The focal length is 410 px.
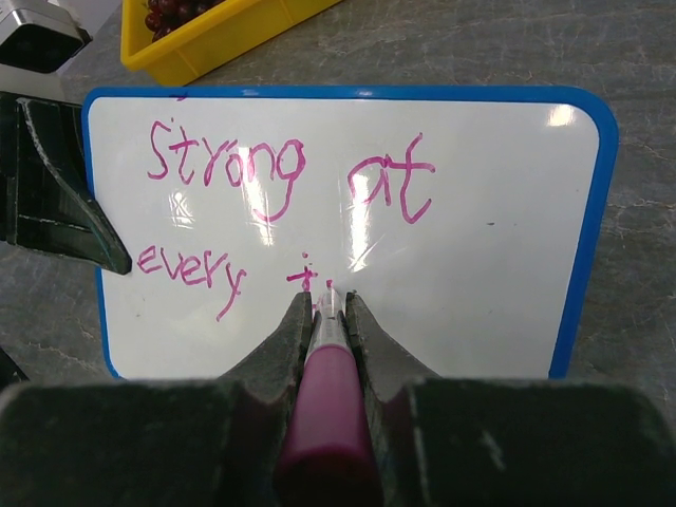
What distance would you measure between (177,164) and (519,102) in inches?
7.32

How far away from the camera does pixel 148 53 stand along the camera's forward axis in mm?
432

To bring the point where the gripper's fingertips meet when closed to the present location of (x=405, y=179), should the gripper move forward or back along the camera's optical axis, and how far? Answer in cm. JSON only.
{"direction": "forward", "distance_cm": 3.4}

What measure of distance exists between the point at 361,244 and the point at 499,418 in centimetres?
17.1

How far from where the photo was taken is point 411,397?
3.9 cm

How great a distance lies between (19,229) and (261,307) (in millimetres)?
179

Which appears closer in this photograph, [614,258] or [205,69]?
[614,258]

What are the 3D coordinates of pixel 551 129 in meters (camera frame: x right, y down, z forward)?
(0.081, -0.047, 0.153)

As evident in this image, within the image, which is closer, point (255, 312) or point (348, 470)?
point (348, 470)

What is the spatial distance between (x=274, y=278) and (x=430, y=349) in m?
0.092

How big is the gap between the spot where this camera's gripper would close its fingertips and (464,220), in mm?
71

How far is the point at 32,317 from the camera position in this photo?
422 mm

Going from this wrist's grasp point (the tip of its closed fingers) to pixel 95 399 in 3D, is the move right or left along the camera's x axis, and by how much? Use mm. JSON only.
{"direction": "left", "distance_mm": 18}

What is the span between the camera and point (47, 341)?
0.400 metres

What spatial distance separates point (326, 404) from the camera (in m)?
0.072

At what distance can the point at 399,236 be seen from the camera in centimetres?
19.3

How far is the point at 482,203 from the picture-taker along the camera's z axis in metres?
0.171

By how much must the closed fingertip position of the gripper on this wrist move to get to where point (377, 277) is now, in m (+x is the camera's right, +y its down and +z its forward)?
(0.022, -0.007, 0.052)

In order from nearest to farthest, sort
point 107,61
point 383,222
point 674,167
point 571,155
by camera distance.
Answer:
point 571,155, point 383,222, point 674,167, point 107,61

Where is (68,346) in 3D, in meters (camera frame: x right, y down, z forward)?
(-0.254, 0.088, 0.388)

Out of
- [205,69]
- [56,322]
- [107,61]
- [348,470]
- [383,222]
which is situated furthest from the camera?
[107,61]

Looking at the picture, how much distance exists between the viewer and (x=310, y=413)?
0.069m

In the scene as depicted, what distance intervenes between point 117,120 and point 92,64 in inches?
18.00

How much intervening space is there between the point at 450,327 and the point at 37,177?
0.910 feet

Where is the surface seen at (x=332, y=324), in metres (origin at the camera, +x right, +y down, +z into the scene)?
(-0.001, 0.021, 0.122)

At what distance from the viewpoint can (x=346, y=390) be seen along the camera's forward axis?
78 mm

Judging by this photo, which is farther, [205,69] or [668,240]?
[205,69]
